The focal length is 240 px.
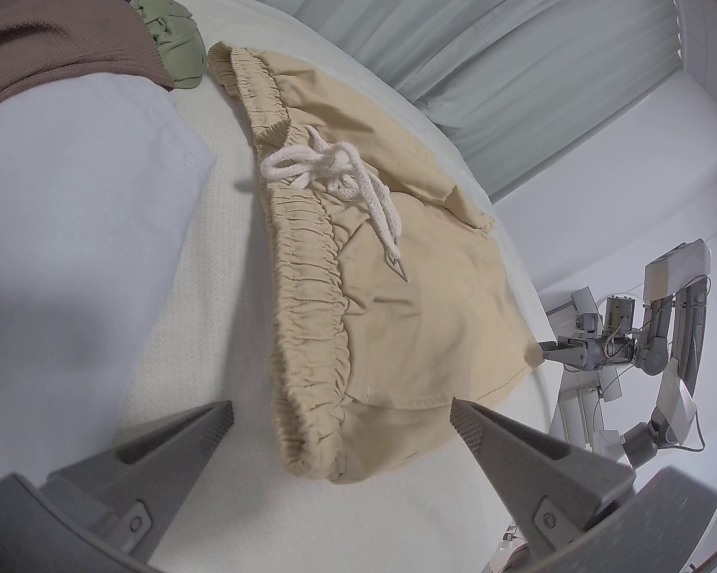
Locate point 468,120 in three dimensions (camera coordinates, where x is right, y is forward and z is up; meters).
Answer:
(0.697, 1.223, 1.016)

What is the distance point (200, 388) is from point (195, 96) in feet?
0.66

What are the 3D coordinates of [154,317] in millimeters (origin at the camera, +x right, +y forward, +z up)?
(-71, 65, -11)

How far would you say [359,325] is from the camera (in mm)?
108

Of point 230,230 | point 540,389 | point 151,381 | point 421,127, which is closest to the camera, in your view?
point 151,381

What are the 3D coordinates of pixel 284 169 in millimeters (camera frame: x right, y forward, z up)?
(-40, 119, 65)

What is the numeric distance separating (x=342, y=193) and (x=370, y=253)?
40mm

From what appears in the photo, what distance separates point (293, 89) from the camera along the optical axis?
14.3 cm

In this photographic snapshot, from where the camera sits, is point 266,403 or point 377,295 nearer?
point 266,403

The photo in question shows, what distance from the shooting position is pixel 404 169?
20.4 centimetres

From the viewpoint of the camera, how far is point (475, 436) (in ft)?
0.25

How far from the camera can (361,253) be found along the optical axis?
0.13 metres

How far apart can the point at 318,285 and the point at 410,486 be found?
124mm

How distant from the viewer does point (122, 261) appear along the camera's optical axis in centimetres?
5.5

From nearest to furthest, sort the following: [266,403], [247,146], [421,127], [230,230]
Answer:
[266,403] < [230,230] < [247,146] < [421,127]

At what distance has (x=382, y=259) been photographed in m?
0.14

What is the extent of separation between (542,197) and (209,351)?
7.800ft

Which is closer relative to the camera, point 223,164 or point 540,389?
point 223,164

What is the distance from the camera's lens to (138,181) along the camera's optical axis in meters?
0.06

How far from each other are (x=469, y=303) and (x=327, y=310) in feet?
0.54

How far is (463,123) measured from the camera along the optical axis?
1240 millimetres

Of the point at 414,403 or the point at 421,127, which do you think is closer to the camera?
the point at 414,403

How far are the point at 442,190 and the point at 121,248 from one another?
277 millimetres
